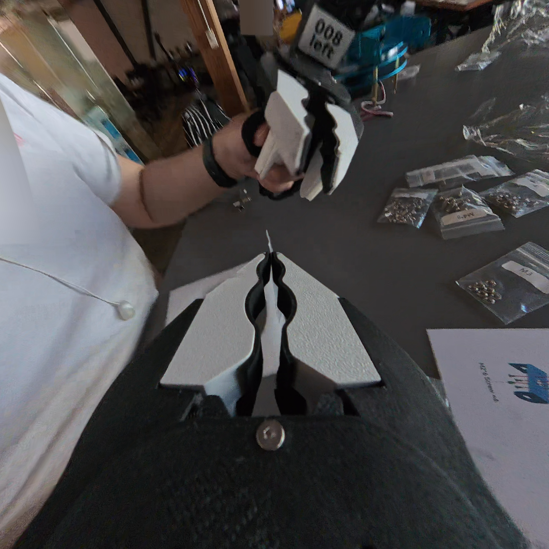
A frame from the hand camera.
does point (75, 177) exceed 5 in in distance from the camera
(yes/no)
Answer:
Yes
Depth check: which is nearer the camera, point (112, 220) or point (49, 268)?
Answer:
Point (49, 268)
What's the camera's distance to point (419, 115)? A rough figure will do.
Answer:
13 in
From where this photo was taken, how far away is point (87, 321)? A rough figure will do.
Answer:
8 in
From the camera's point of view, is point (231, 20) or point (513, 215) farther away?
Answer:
Point (231, 20)
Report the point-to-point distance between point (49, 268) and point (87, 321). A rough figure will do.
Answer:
2 in
